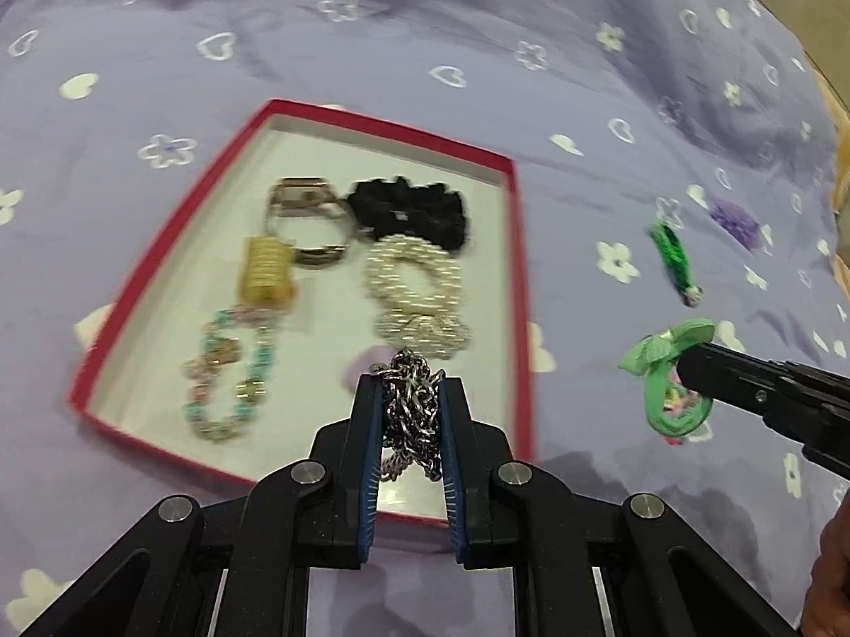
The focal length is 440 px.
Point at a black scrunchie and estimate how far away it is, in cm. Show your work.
Pixel: (430, 211)
Endpoints: (347, 202), (466, 220)
Apparent size = sqrt((466 - 347)**2 + (220 - 202)**2) = 120 px
True size ~ 8.4 cm
Distance = focal length * true size / apparent size = 440 * 8.4 / 120 = 30.8 cm
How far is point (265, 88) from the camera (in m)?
0.35
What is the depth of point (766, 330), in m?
0.35
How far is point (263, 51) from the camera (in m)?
0.36
